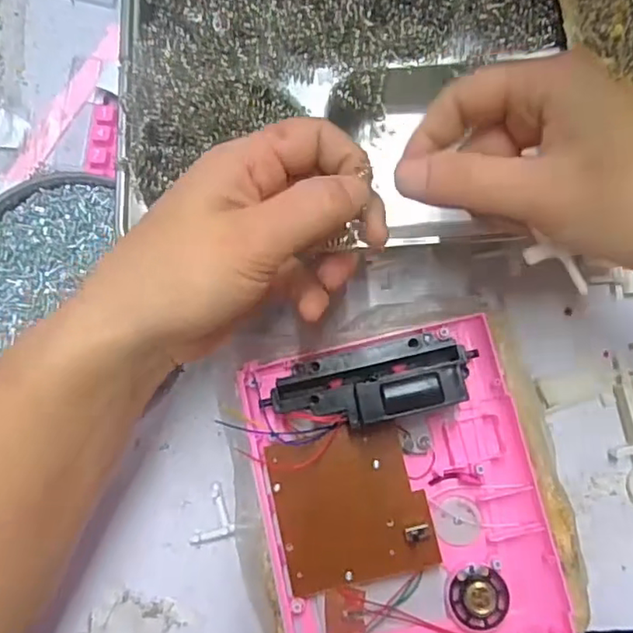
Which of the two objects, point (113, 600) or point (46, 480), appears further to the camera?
point (113, 600)

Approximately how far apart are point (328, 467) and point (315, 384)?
4.3 centimetres

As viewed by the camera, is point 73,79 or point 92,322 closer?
point 92,322

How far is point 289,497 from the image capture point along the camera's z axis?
11.73 inches

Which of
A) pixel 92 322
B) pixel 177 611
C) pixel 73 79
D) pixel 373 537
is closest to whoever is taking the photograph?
pixel 92 322

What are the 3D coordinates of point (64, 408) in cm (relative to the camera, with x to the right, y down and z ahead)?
(-9.1, 3.3, 21.6)

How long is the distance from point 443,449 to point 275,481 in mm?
87

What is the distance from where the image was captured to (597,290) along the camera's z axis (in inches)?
13.33

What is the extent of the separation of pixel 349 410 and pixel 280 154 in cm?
12.5

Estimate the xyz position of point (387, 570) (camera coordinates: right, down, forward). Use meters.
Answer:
(0.035, 0.123, 0.290)

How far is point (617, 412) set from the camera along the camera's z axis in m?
0.33

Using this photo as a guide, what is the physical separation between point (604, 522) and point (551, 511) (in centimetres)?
6.1

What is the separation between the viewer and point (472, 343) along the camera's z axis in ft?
0.98

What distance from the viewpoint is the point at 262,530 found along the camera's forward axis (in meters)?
0.30

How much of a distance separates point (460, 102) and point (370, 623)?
0.810ft

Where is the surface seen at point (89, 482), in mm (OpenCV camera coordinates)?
(-93, 68, 249)

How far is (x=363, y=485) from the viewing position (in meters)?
0.29

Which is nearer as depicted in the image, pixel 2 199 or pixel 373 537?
pixel 373 537

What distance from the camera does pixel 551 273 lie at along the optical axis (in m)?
0.34

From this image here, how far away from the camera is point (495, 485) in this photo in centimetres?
29.7

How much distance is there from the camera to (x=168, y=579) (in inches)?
13.24

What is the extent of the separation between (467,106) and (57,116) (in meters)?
0.27

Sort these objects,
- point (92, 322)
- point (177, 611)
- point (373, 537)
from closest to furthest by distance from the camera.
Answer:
point (92, 322), point (373, 537), point (177, 611)
